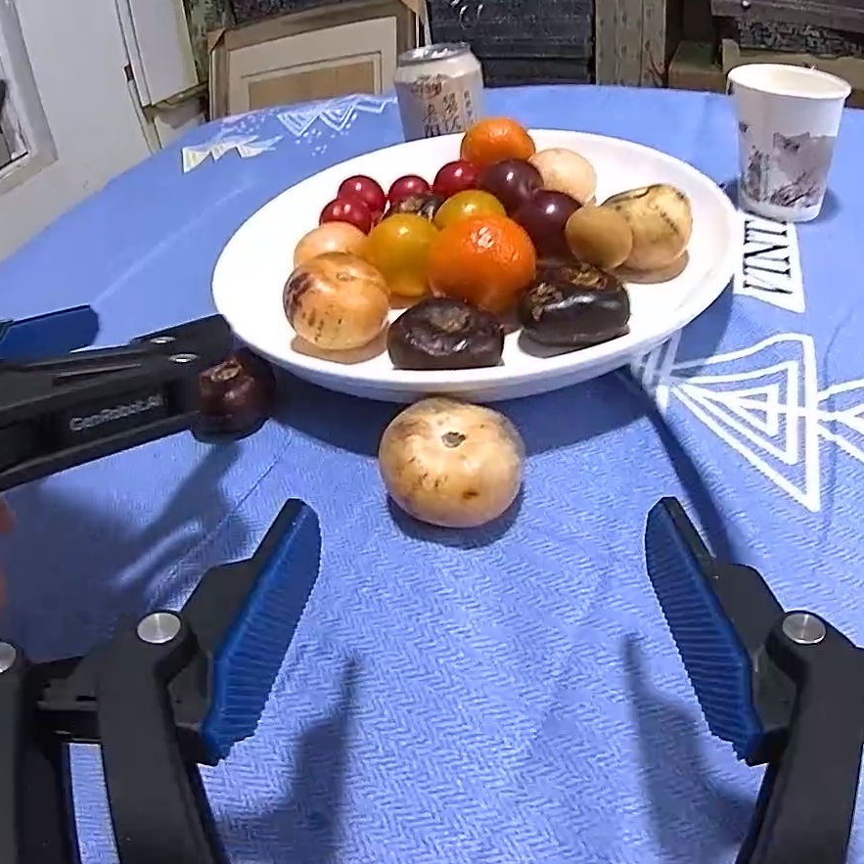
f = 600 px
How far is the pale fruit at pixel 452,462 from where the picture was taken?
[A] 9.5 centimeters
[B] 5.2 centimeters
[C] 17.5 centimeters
[C]
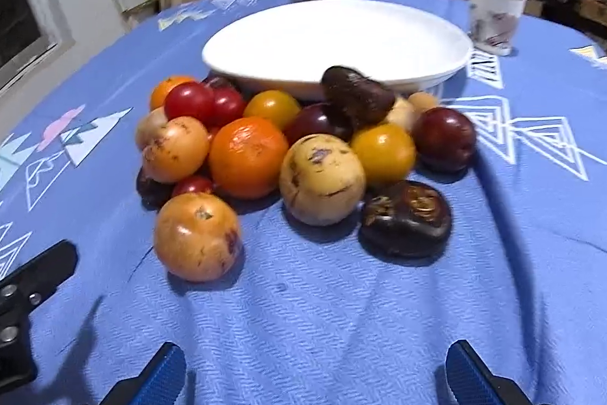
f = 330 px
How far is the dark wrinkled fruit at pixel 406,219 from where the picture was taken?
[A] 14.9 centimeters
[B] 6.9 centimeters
[A]
